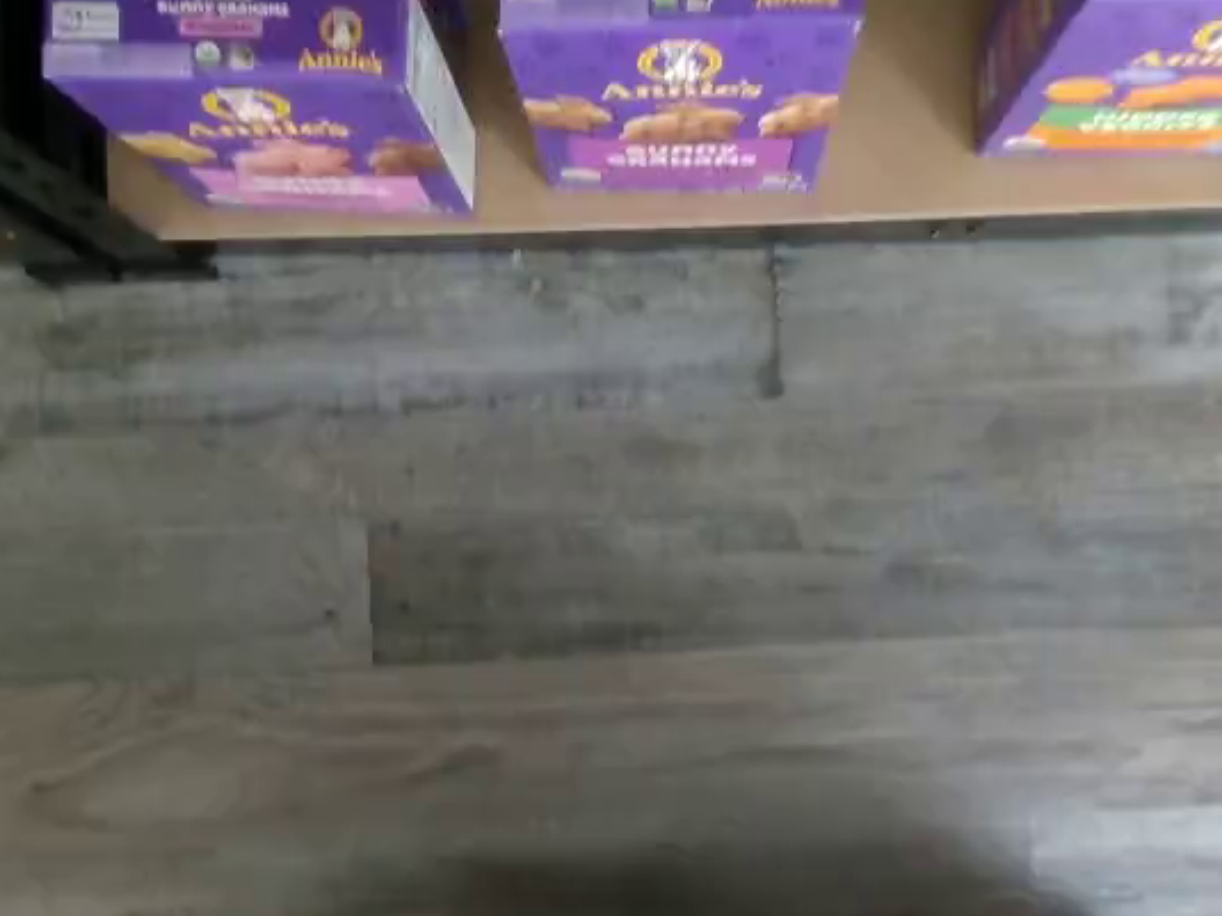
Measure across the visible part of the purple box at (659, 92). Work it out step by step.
True span: about 13.6 cm
Endpoints: (521, 92), (841, 92)
Span in pixels = 841 - 521 = 320 px
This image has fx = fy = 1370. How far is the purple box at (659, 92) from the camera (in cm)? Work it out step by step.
Distance = focal length * true span / span in pixels = 1370 * 13.6 / 320 = 58.2 cm
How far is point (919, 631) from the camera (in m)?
0.78
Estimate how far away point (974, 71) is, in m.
0.73
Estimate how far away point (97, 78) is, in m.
0.53
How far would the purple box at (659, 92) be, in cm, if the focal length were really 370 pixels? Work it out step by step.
Distance = focal length * true span / span in pixels = 370 * 13.6 / 320 = 15.7 cm
